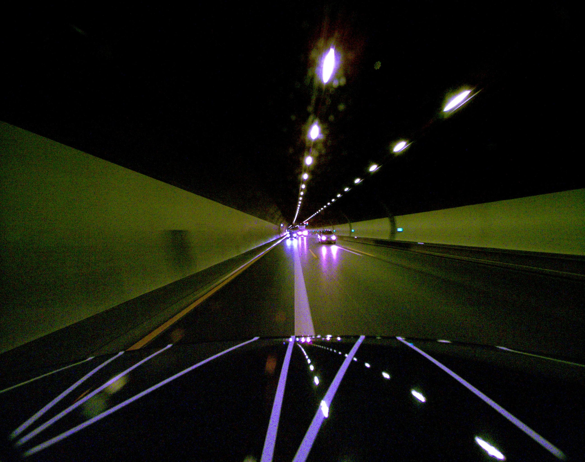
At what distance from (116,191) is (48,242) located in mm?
1603

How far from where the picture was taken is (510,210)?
39.5 feet

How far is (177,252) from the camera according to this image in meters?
6.83

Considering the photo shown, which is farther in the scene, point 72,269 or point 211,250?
point 211,250

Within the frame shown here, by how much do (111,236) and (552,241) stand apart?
17.7m

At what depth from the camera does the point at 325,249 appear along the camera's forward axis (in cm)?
1820

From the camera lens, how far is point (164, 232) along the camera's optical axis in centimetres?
628

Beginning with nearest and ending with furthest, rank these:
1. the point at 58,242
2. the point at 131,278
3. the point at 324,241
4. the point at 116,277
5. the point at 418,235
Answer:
the point at 58,242 < the point at 116,277 < the point at 131,278 < the point at 418,235 < the point at 324,241

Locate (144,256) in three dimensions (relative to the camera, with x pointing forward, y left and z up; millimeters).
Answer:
(5347, 3893, -611)

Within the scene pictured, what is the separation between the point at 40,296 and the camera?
3130mm

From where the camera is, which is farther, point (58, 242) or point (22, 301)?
point (58, 242)

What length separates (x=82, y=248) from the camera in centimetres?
387

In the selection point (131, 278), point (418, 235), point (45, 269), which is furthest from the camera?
point (418, 235)

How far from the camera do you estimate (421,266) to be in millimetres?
9147

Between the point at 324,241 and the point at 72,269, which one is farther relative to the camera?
the point at 324,241

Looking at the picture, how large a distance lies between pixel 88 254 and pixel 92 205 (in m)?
0.95

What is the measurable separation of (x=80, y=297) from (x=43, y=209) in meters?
1.56

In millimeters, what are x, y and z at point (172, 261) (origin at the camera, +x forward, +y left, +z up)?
(6493, 3813, -879)

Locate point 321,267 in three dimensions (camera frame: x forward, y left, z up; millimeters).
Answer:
(9436, -1278, -1579)

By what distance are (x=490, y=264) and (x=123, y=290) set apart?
11581 millimetres

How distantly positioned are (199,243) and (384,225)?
87.3 feet

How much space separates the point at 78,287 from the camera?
366cm

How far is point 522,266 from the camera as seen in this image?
6.61 metres
